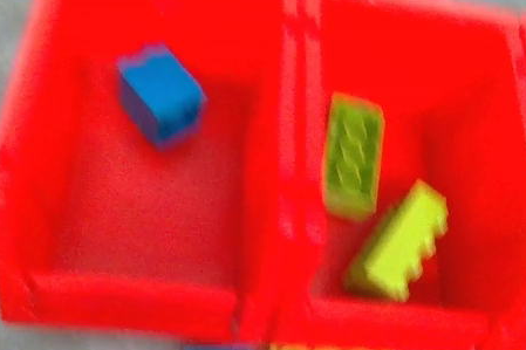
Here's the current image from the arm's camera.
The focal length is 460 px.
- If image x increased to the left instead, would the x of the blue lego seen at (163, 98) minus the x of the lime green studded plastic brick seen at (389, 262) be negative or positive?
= positive
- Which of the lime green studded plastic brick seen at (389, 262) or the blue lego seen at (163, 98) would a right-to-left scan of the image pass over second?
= the blue lego
